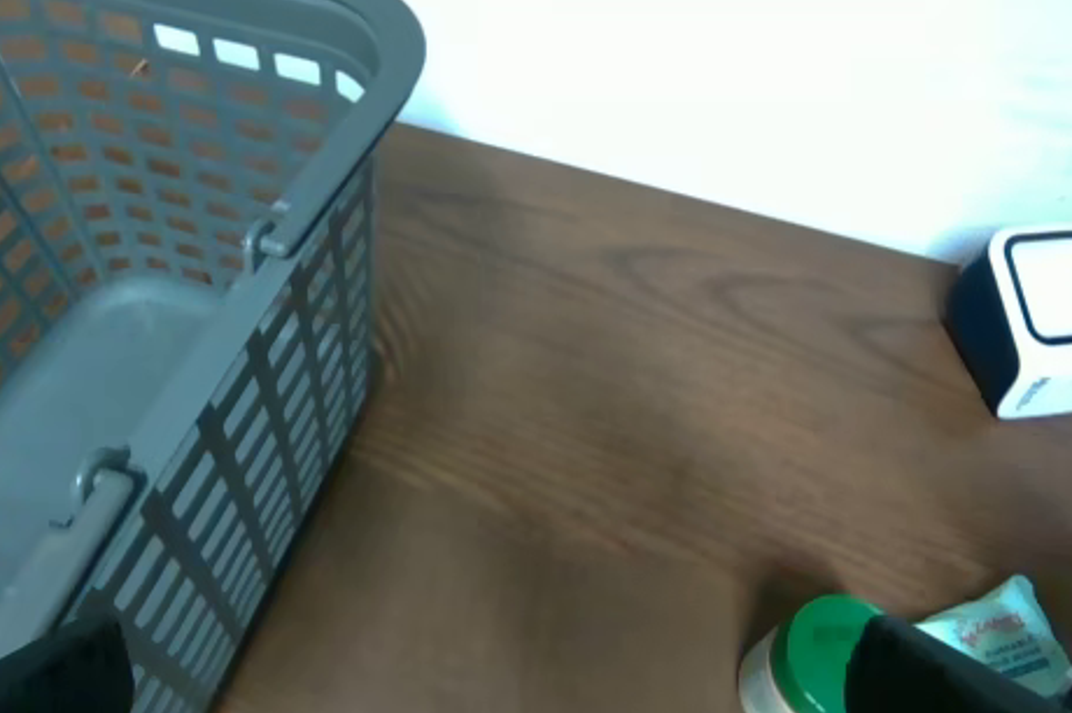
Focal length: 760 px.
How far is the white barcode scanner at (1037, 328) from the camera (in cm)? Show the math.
Physical span ≈ 13.7 cm
Edges: (1004, 232), (1066, 410)
Span in pixels = √((1066 - 1004)² + (410 - 232)²) = 188 px
Distance = focal length · physical span / span in pixels = 760 · 13.7 / 188 = 55.4 cm
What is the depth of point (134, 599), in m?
0.258
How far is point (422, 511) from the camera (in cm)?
50.2
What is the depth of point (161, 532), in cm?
26.2
